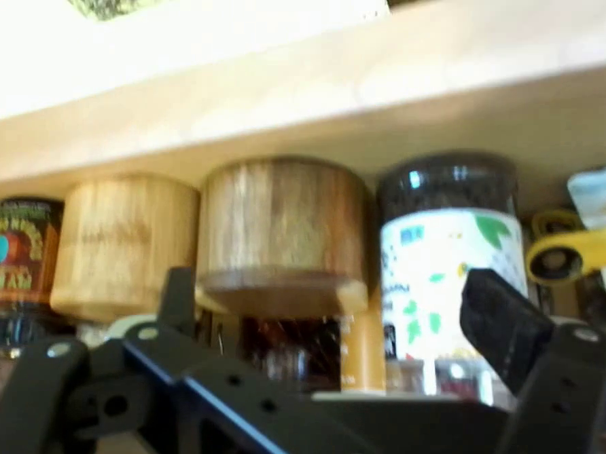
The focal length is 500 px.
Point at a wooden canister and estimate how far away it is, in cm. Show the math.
Location: (280, 229)
Edge pixels: (199, 237), (365, 237)
Size in the image = 365 - 199 = 166 px
Physical size ≈ 8.6 cm
Depth = focal length · physical size / size in the image = 500 · 8.6 / 166 = 25.9 cm
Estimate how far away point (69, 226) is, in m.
0.28
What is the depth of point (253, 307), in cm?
28.2
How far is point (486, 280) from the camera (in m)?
0.15
